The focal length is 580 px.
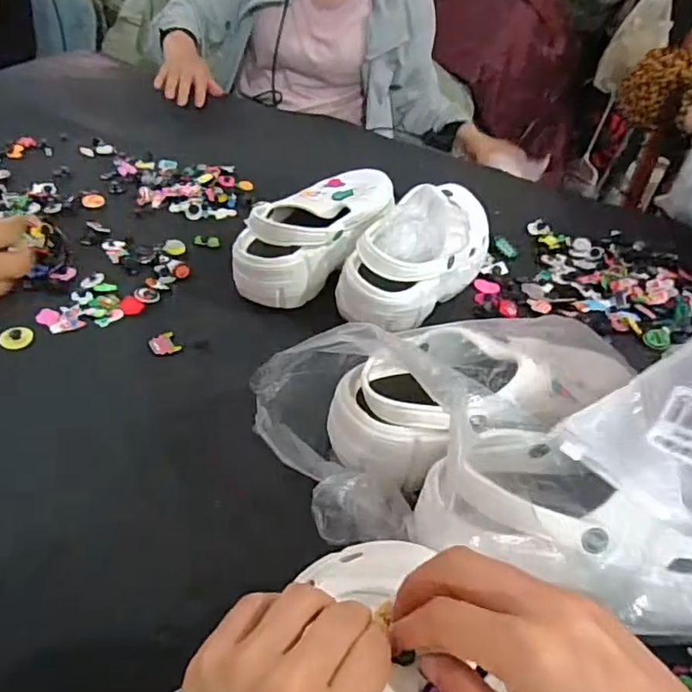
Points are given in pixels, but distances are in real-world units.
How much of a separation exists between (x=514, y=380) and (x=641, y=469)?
103 millimetres

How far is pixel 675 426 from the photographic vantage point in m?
0.352

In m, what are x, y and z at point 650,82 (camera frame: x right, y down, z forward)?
(0.437, -0.384, 0.887)

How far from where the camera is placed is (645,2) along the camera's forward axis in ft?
6.972

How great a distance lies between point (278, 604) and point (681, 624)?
263mm

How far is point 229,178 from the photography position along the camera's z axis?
822mm

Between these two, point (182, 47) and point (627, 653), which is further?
point (182, 47)

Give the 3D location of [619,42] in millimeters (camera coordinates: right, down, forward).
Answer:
(996, -1124, 2246)

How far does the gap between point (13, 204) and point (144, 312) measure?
0.887 ft

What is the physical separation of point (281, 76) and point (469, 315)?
76.7 centimetres

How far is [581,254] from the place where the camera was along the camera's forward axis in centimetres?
79.4

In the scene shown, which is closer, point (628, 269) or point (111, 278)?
point (111, 278)

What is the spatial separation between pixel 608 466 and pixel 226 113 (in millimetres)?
876

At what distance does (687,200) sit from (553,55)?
1.772 m

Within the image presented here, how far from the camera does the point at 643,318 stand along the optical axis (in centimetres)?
69.9

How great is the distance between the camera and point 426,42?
1177 millimetres

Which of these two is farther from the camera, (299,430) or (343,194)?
(343,194)

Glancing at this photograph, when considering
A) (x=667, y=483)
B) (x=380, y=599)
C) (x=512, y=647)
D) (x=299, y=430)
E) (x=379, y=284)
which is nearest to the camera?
(x=512, y=647)

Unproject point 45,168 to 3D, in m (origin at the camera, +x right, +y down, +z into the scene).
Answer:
(-0.432, -0.254, 0.787)

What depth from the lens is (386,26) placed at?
43.30 inches

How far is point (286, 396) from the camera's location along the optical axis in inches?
18.84

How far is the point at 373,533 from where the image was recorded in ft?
1.329

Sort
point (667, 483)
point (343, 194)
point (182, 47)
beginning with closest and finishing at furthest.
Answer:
point (667, 483), point (343, 194), point (182, 47)
